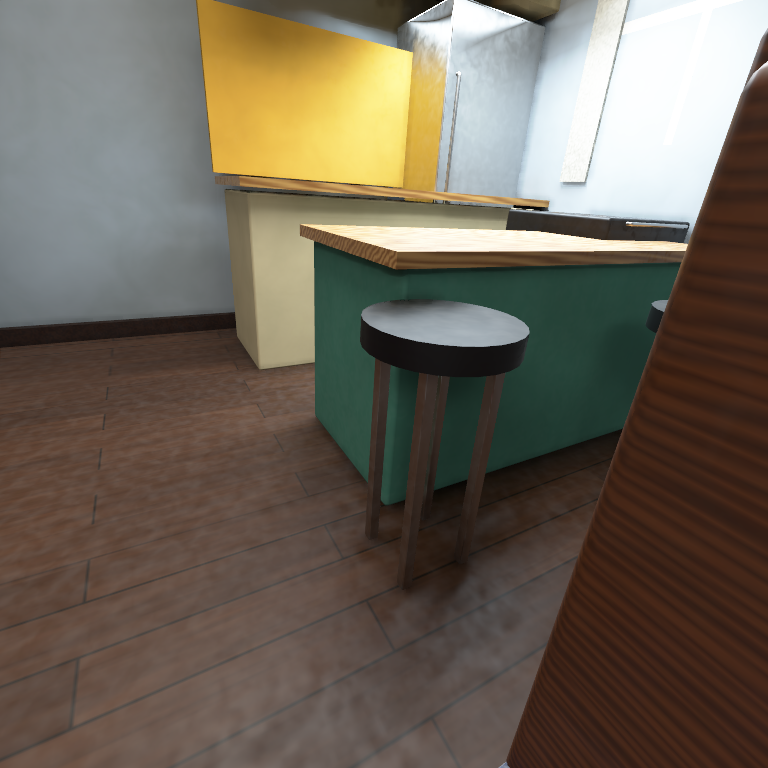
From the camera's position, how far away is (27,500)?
49.13 inches

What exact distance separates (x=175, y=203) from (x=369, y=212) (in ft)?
3.975

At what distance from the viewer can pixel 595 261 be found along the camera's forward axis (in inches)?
51.01

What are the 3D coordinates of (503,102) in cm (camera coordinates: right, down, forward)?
(74.4, -175.2, 257.3)

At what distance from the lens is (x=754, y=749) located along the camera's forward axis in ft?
0.566

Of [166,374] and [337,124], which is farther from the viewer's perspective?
[337,124]

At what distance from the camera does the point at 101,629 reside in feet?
2.979

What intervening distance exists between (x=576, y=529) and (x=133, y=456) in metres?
1.519

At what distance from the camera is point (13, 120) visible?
6.601 ft

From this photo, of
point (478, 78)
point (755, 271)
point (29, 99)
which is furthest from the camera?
point (478, 78)

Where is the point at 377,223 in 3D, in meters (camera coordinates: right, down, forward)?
(-0.035, -0.863, 2.222)

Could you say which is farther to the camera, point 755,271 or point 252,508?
point 252,508

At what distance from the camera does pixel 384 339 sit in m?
0.788

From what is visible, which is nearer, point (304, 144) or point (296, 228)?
point (296, 228)

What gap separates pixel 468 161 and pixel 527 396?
6.129 feet

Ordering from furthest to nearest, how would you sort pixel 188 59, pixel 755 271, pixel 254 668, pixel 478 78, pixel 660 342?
pixel 478 78 > pixel 188 59 > pixel 254 668 > pixel 660 342 > pixel 755 271

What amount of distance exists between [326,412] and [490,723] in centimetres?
111.8

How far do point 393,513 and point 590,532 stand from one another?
111.9 centimetres

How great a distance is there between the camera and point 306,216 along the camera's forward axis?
2030 millimetres

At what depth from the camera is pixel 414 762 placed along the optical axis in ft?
2.395

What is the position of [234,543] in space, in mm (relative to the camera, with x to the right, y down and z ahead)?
(-416, 444, 1149)

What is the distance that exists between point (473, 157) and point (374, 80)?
0.759 metres

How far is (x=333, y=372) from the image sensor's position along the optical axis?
5.034 feet
